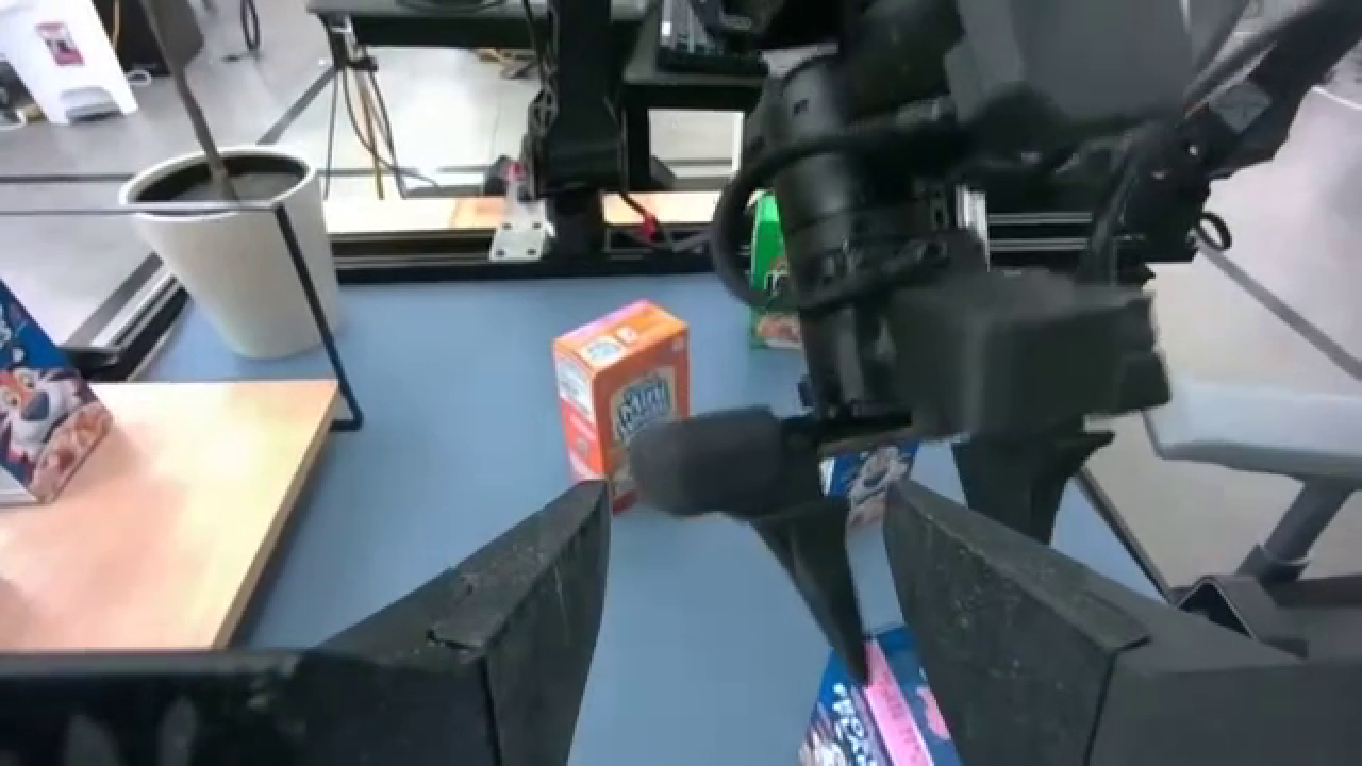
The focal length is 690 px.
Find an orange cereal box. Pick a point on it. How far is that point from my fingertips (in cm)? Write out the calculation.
Where the fingertips would meet: pixel (750, 510), depth ≈ 11.0 cm
Orange cereal box: pixel (622, 358), depth ≈ 39.1 cm
Ahead = object depth - fingertip depth = 39.1 - 11.0 = 28.1 cm
Right of the fingertips ≈ -4.6 cm
Down from the fingertips ≈ -3.7 cm
Straight-line distance = sqrt(ahead^2 + right^2 + down^2) = sqrt(28.1^2 + (-4.6)^2 + (-3.7)^2) = 28.7 cm
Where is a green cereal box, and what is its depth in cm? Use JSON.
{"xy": [769, 337], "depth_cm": 58.6}
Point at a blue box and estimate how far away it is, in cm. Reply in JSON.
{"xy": [877, 726], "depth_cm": 24.2}
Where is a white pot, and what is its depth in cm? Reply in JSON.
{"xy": [220, 247], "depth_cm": 48.4}
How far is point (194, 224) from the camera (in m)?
0.47
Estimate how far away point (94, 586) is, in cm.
36.0
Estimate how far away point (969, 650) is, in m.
0.08
